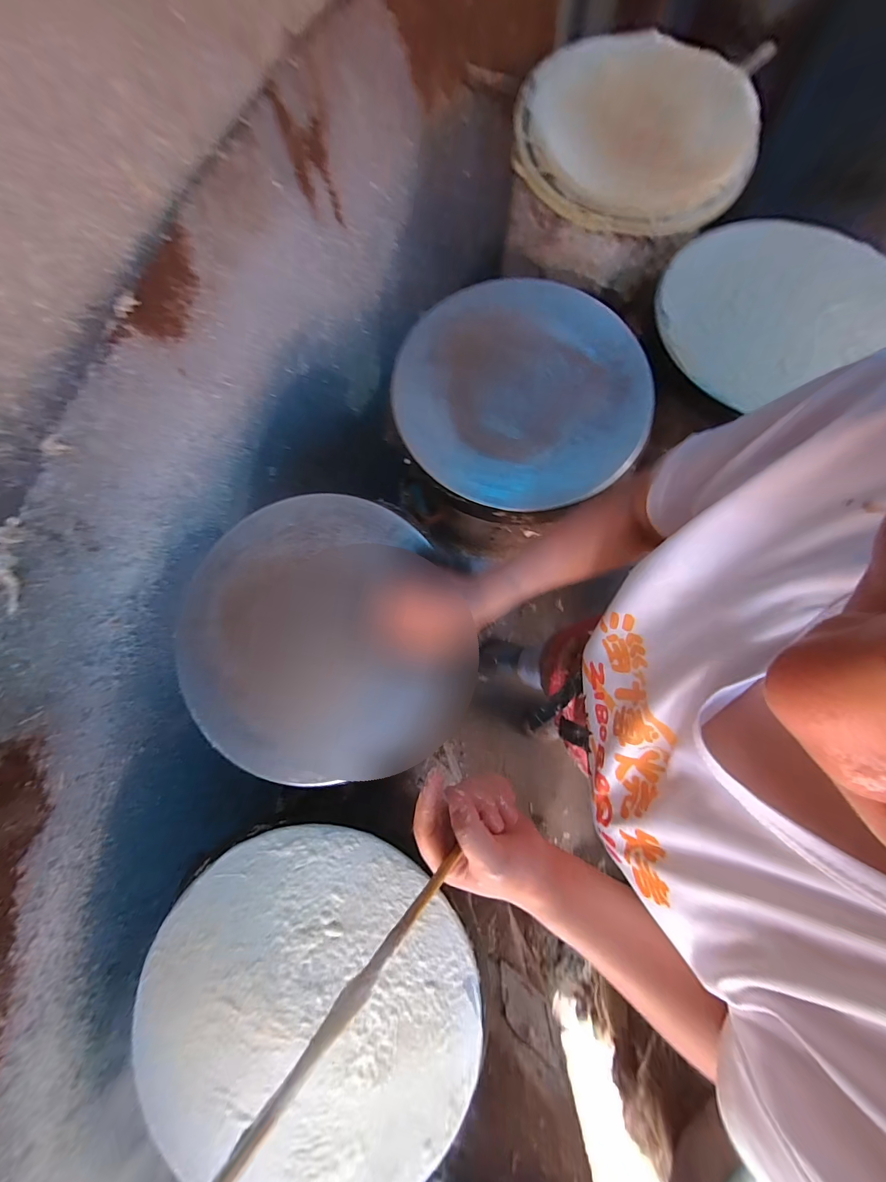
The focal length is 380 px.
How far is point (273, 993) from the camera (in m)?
0.392
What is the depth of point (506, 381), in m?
0.536
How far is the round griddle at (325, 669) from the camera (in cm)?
49.3
